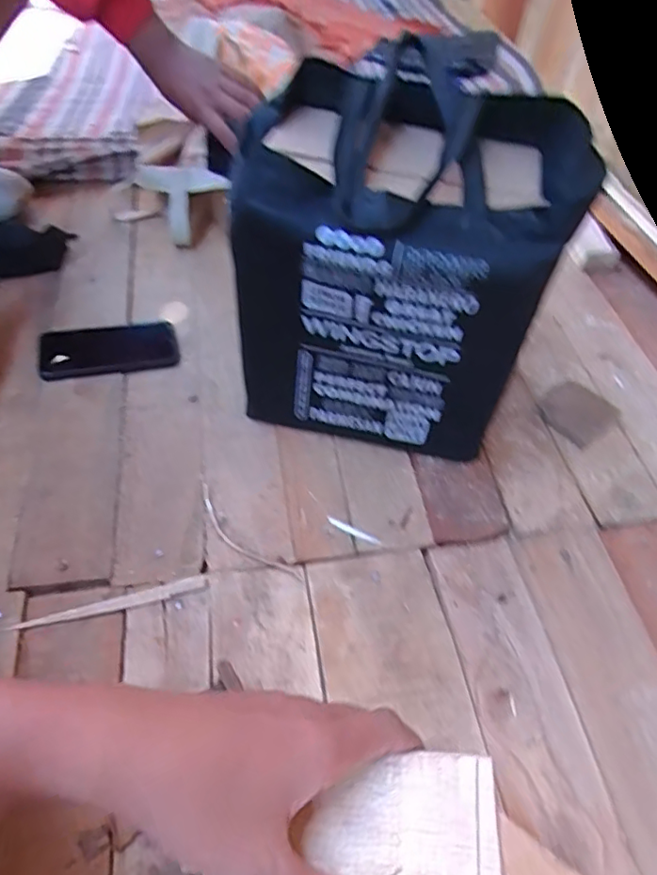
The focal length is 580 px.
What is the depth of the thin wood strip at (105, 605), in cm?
52.7
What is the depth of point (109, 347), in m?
0.714
